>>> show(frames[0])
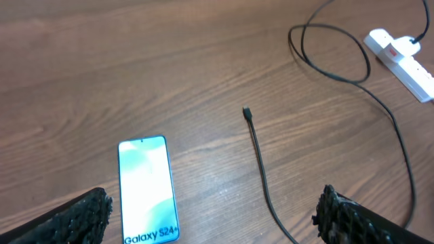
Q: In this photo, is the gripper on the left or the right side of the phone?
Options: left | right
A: right
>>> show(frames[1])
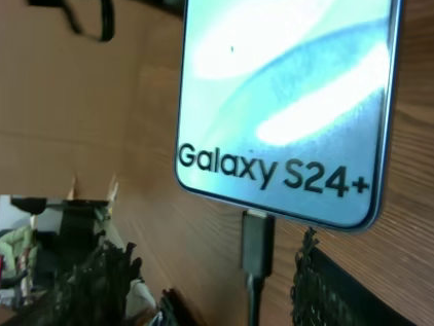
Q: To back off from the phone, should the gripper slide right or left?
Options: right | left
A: left
